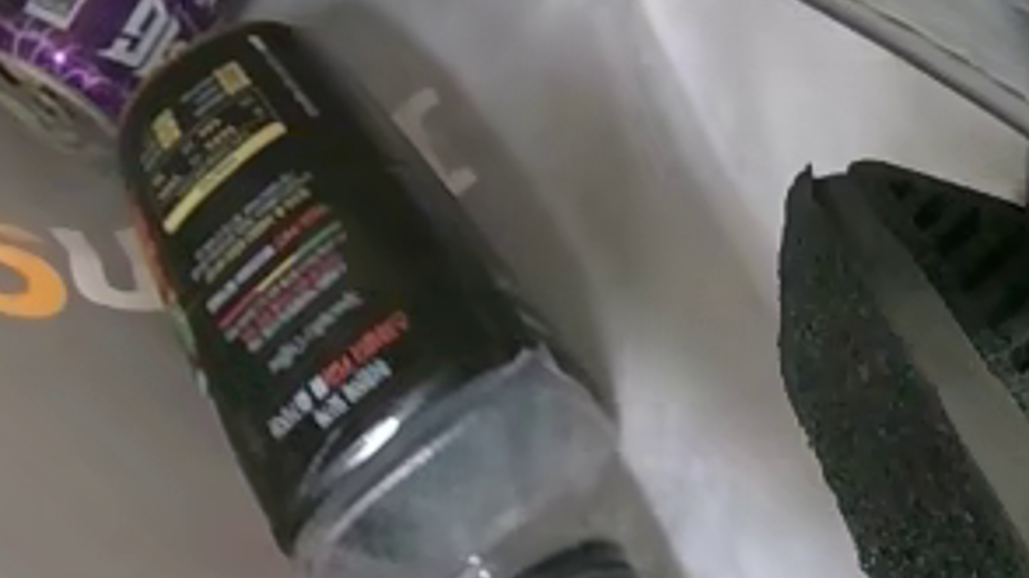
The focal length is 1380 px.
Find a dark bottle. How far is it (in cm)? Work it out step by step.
Pixel: (323, 281)
Opposite edges: (255, 496), (502, 289)
Apparent size = √((502 − 255)² + (496 − 289)²) = 322 px
True size ≈ 6.1 cm
Distance from the camera = focal length × true size ÷ apparent size = 1380 × 6.1 ÷ 322 = 26.1 cm
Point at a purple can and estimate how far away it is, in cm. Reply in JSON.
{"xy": [43, 54], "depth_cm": 32.8}
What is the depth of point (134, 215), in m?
0.32
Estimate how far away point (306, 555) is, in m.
0.25
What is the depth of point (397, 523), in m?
0.24
